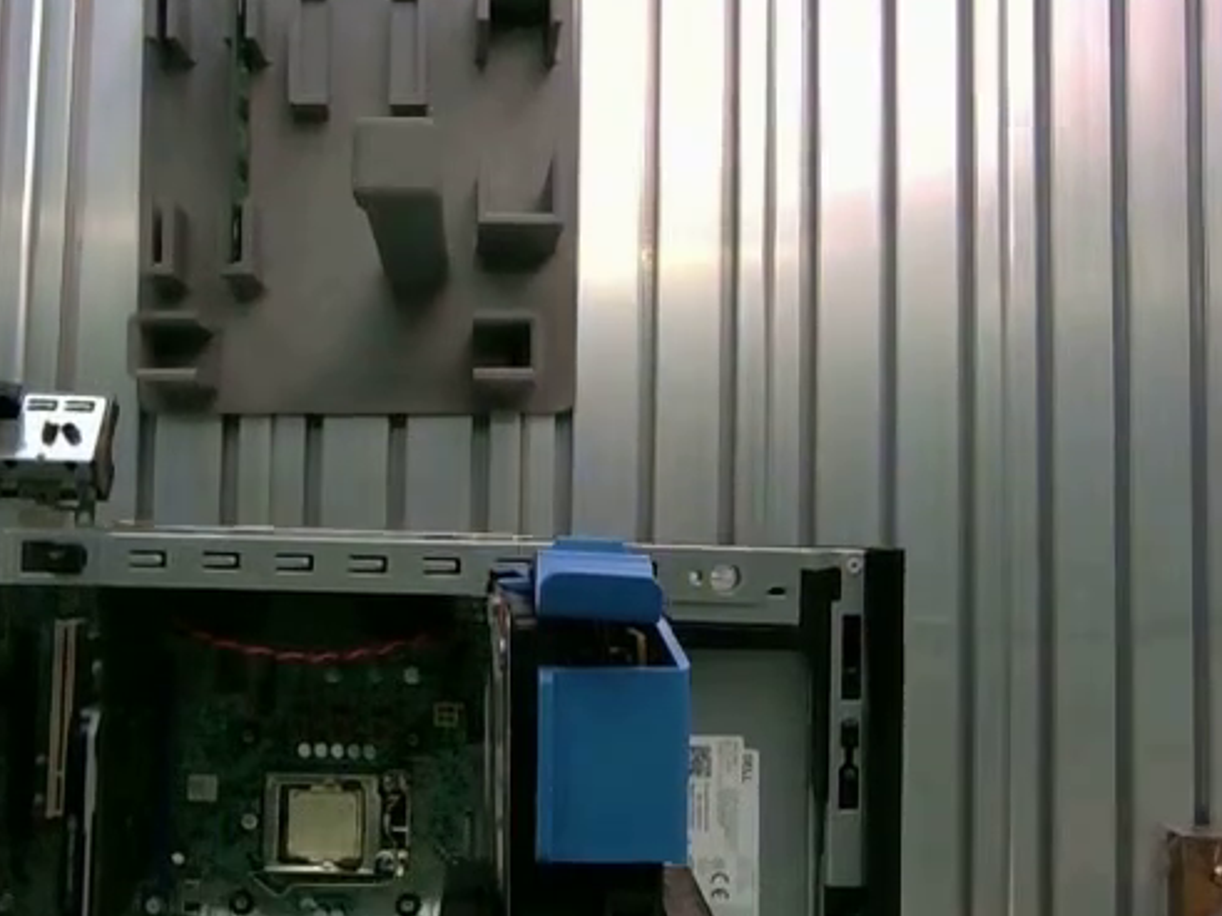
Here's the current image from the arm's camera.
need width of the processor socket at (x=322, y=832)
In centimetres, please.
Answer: 5.1 centimetres
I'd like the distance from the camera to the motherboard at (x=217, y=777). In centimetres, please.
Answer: 44.2 centimetres
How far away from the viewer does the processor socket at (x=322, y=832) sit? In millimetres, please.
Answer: 439 millimetres
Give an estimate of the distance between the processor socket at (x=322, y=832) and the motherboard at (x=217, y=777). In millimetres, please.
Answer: 53 millimetres
